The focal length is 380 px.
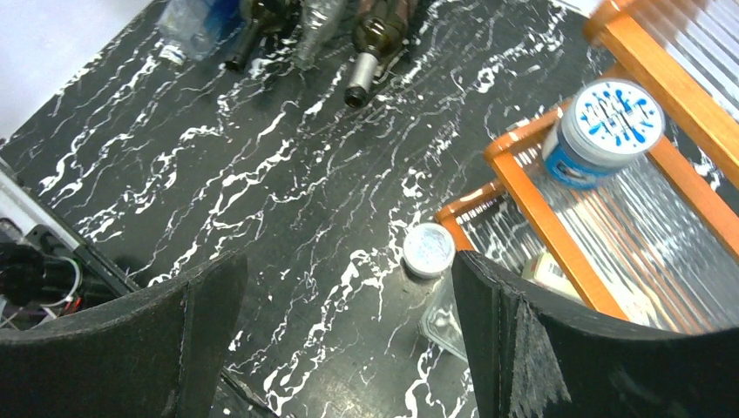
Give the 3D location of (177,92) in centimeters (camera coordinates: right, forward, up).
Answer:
(-30.3, 59.0, 18.9)

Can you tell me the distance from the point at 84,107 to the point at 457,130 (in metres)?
0.587

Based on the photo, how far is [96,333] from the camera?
0.066 metres

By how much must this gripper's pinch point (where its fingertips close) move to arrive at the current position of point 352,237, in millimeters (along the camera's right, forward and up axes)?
(-15, 345, -14)

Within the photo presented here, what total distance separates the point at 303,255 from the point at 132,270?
0.776 ft

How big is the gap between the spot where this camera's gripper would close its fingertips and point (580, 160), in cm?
22.7

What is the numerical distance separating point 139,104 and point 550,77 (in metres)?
0.625

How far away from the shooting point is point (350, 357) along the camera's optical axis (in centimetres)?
45.0

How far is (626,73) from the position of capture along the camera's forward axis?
0.979ft

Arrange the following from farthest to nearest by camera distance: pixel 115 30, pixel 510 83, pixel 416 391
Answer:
pixel 115 30 > pixel 510 83 > pixel 416 391

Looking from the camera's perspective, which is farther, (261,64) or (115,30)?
(115,30)

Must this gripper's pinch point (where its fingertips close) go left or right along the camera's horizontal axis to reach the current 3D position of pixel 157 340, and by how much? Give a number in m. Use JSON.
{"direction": "left", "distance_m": 0.040}

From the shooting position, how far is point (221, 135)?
55.9 centimetres

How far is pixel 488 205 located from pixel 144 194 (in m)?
0.482

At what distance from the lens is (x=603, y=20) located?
0.693 ft

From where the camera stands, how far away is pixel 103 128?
583 millimetres

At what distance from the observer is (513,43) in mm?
563

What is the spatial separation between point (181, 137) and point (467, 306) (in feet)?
1.832

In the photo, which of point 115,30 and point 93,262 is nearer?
point 93,262

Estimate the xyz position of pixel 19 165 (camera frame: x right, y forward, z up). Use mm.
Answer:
(-541, 577, 74)

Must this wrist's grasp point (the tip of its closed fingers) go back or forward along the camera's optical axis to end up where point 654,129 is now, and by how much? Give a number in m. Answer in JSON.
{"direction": "forward", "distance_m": 0.117}

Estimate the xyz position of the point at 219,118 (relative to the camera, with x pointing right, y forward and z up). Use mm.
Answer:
(-228, 568, 142)

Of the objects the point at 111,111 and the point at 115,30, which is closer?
the point at 111,111

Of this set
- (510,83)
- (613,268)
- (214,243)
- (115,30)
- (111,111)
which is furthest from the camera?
(115,30)

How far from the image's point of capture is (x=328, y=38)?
1.836ft

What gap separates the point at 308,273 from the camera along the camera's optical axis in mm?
485

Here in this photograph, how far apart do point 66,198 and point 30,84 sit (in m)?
0.229
